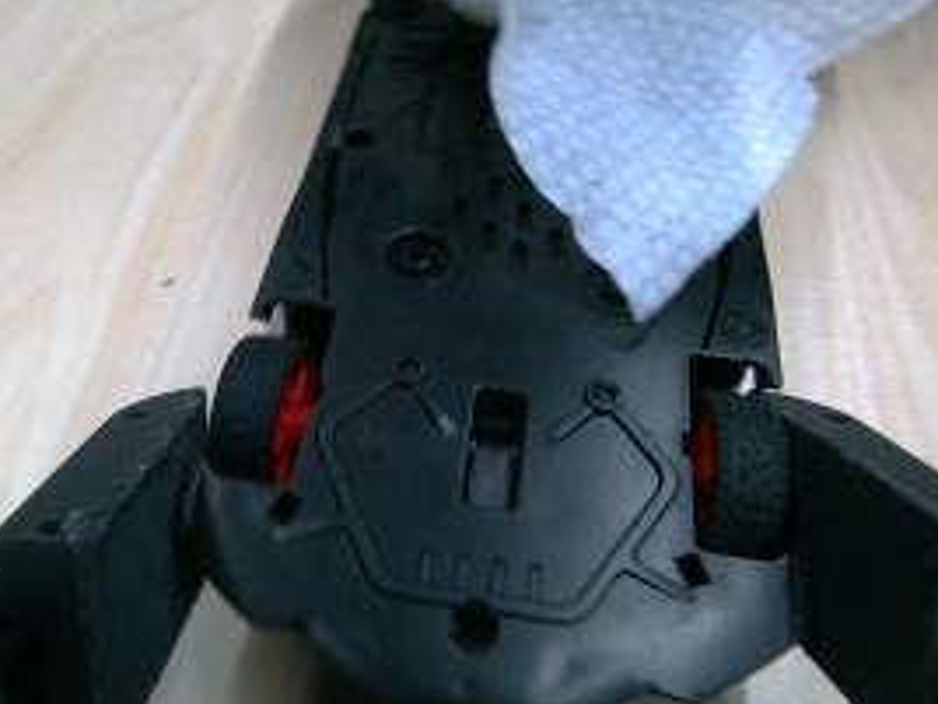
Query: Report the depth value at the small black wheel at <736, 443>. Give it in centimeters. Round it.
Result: about 8 cm
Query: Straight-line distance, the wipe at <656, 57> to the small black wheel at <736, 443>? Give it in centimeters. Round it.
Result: about 5 cm
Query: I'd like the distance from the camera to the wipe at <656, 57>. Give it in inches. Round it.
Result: about 4 in
